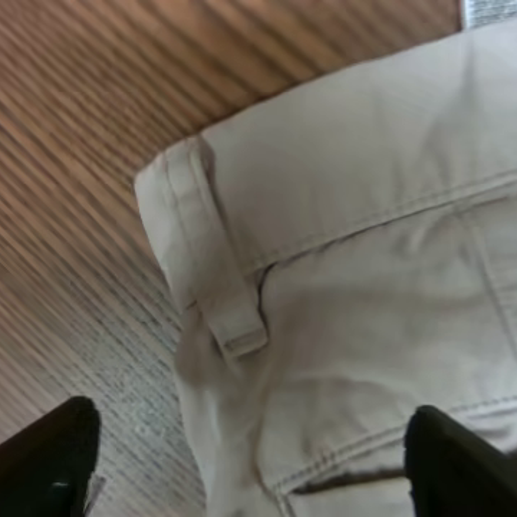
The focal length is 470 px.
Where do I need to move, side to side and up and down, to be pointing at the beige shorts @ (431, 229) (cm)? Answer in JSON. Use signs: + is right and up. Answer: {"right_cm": 4.9, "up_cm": 2.4}
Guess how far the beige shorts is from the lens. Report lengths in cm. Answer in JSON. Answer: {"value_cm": 12.8}
